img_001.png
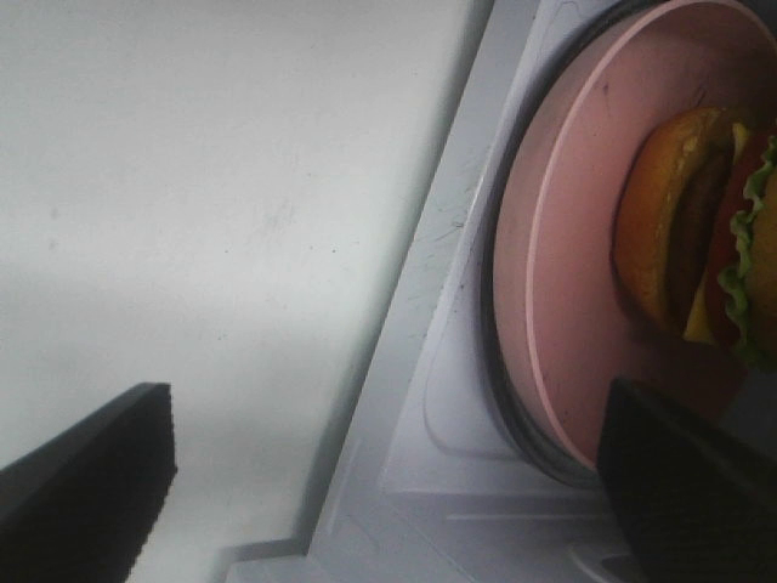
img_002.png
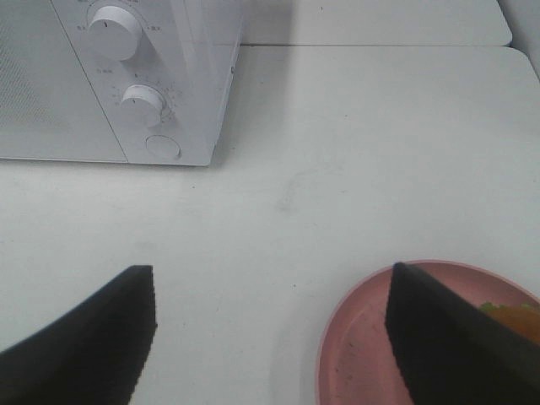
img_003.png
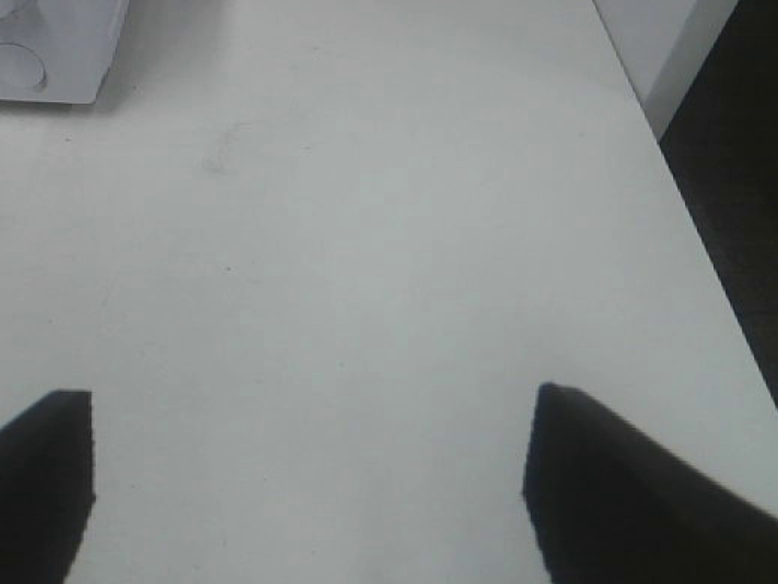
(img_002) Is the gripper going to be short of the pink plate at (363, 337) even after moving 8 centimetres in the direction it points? yes
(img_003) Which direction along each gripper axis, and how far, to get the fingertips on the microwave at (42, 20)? Looks like 15.6 centimetres left, 3.7 centimetres up and 38.2 centimetres forward.
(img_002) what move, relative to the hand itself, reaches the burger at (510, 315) It's 16.1 centimetres right, 10.8 centimetres down and 12.7 centimetres forward.
